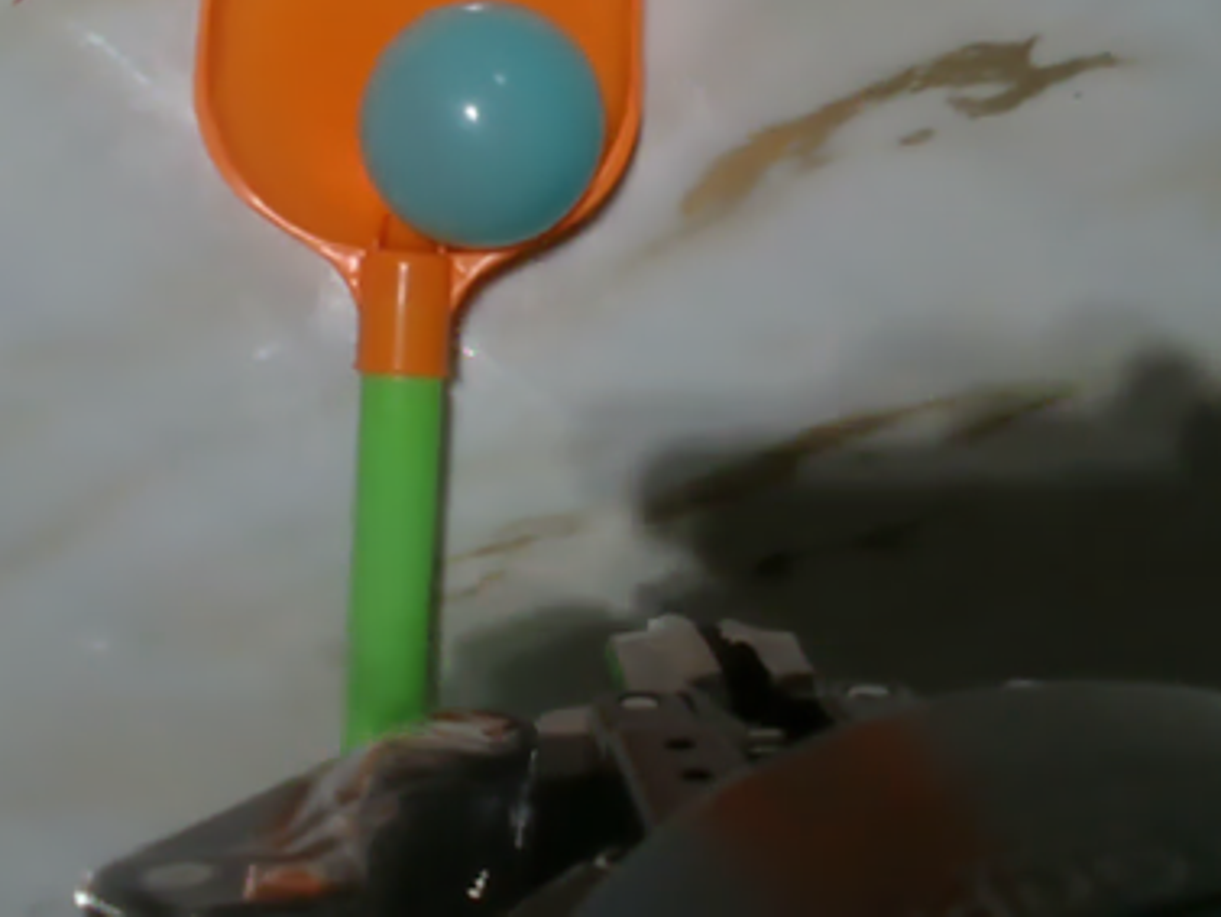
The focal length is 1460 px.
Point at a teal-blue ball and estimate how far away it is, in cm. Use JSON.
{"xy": [484, 102], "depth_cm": 30.5}
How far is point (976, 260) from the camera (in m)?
0.360
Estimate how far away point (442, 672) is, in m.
0.366
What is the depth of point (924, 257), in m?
0.360
